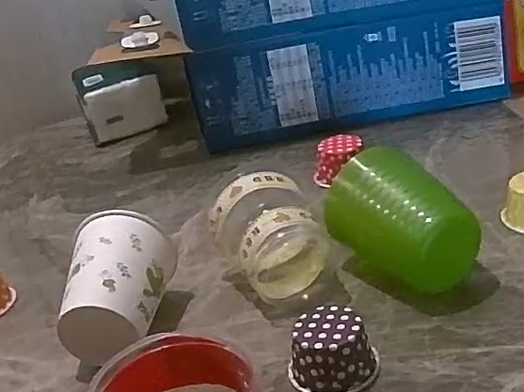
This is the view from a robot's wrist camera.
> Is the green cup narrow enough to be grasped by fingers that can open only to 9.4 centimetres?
Yes.
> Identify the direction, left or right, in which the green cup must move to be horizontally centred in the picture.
left
